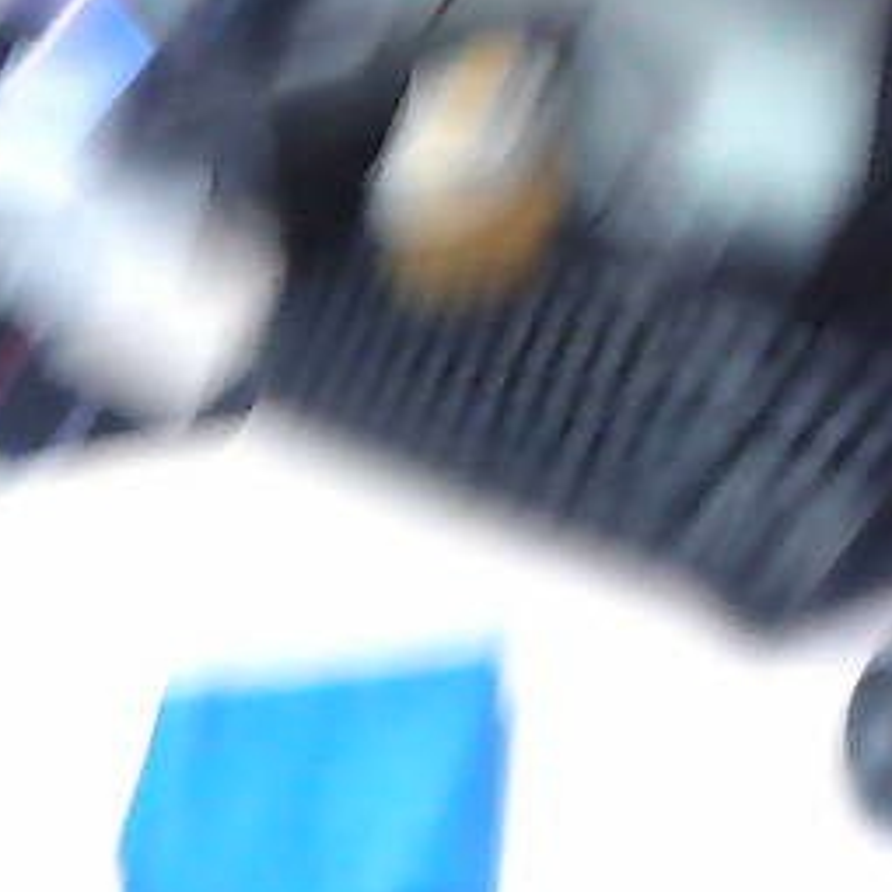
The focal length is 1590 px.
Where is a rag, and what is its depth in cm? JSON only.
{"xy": [316, 806], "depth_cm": 60.3}
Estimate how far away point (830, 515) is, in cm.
65.2
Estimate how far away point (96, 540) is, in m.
0.77
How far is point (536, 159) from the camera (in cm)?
82.6
